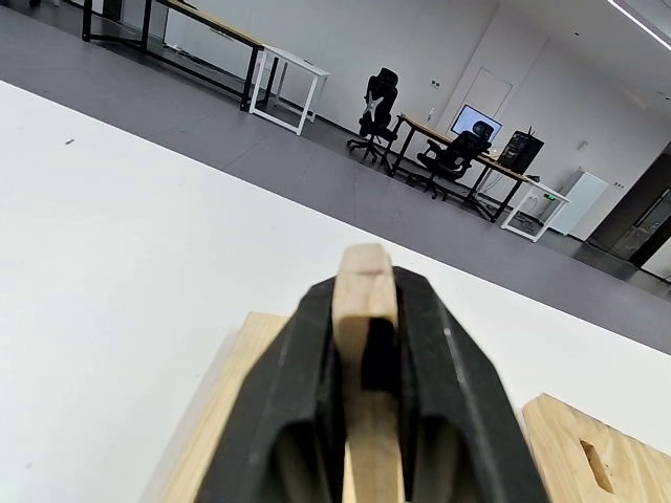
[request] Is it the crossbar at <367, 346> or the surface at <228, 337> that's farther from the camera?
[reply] Comparing how far the crossbar at <367, 346> and the surface at <228, 337> are from the camera, the farther is the surface at <228, 337>.
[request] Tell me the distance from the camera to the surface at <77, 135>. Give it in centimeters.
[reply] From the lens, the surface at <77, 135> is about 36.1 cm away.
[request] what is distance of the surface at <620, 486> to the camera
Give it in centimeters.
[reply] Looking through the camera, the surface at <620, 486> is about 20.7 cm away.
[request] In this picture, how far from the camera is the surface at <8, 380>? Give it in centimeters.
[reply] From where the picture was taken, the surface at <8, 380> is about 15.2 cm away.
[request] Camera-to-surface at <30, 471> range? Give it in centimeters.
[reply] The estimated depth of the surface at <30, 471> from the camera is 13.0 cm.
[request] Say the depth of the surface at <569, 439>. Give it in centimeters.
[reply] The image puts the surface at <569, 439> at a depth of 23.0 cm.
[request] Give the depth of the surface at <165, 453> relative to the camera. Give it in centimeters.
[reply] The surface at <165, 453> has a depth from the camera of 15.8 cm.
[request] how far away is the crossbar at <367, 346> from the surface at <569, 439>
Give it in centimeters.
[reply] The distance of the surface at <569, 439> from the crossbar at <367, 346> is about 25.2 cm.
